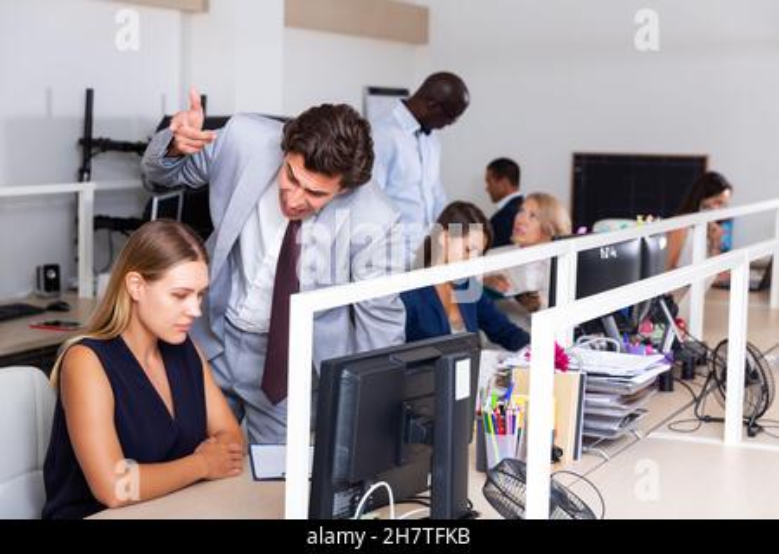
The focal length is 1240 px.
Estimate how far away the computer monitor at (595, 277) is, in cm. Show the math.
Opposite edges: (549, 283), (642, 260)
True size: about 26.8 cm
Size in pixels = sqrt((642 - 549)^2 + (283 - 260)^2) = 96 px
Distance = focal length * true size / size in pixels = 1240 * 26.8 / 96 = 346.2 cm
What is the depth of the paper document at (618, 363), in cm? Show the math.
Opposite edges: (569, 355), (668, 364)
True size: about 22.5 cm
Size in pixels = sqrt((668 - 569)^2 + (364 - 355)^2) = 99 px
Distance = focal length * true size / size in pixels = 1240 * 22.5 / 99 = 281.8 cm
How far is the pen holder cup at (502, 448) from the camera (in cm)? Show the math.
Opposite edges: (488, 432), (488, 469)
True size: about 7.3 cm
Size in pixels = 469 - 432 = 37 px
Distance = focal length * true size / size in pixels = 1240 * 7.3 / 37 = 244.6 cm
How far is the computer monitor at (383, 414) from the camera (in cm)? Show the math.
Opposite edges: (434, 337), (434, 517)
True size: about 29.4 cm
Size in pixels = 517 - 337 = 180 px
Distance = focal length * true size / size in pixels = 1240 * 29.4 / 180 = 202.5 cm
